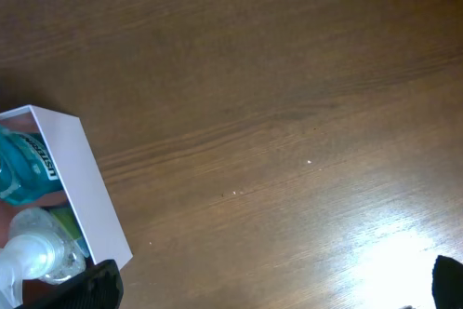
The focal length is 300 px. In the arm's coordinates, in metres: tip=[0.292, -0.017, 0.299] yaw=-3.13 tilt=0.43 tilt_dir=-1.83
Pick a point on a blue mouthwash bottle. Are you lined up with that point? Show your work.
Blue mouthwash bottle: at (13, 168)
Where the gripper would land: (238, 188)
Offset right in the image ≈ -0.189 m
Offset up in the image ≈ 0.029 m
Image right, in the arm's axes = (cos(yaw), sin(yaw)) = (cos(-3.13), sin(-3.13)) = (-1.000, -0.012)
Image up, in the arm's axes = (-sin(yaw), cos(yaw)) = (0.012, -1.000)
Move = offset right * image right + offset up * image up = -0.189 * (-1.000, -0.012) + 0.029 * (0.012, -1.000) = (0.189, -0.027) m
New position = tip + move = (0.292, -0.017) + (0.189, -0.027) = (0.481, -0.044) m
Length of the move = sqrt(0.189^2 + (-0.027)^2) = 0.191 m
Lined up (within 0.02 m)? 0.191 >= 0.02, so no
